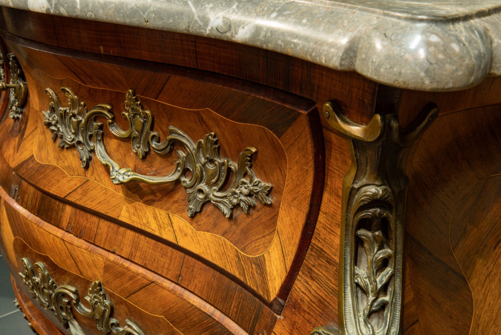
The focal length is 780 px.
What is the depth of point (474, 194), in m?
0.577
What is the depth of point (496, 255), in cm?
59.5
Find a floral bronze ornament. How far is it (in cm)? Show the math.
Position in the image: (142, 137)
Edges: (44, 111), (270, 200)
Size in the image = √((270 − 44)² + (200 − 111)²) = 243 px
Real size ≈ 21.0 cm
Distance from the camera = focal length × real size ÷ size in the image = 780 × 21.0 ÷ 243 = 67.4 cm
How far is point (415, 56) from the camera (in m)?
0.464
